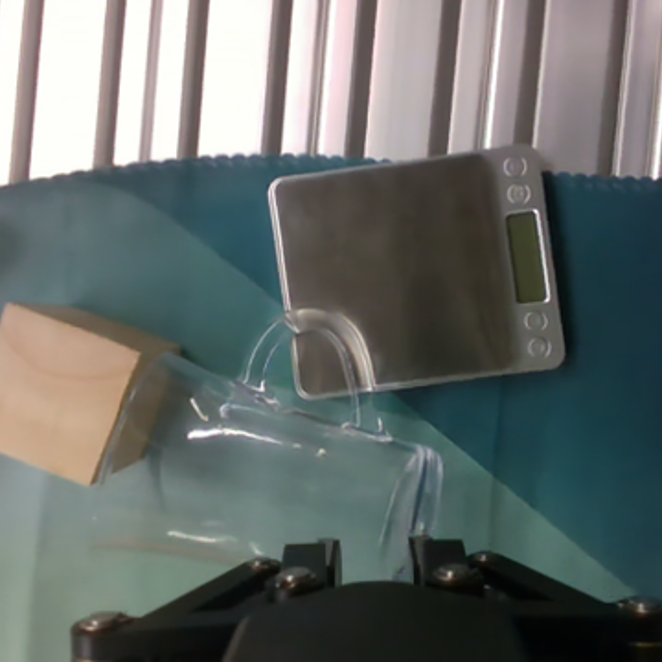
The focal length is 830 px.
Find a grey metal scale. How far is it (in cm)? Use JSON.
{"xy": [414, 251], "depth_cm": 38.2}
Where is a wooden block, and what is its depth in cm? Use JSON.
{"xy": [67, 361], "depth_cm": 34.3}
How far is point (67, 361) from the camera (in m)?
0.34
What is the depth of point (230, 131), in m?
0.40
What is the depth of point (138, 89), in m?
0.40
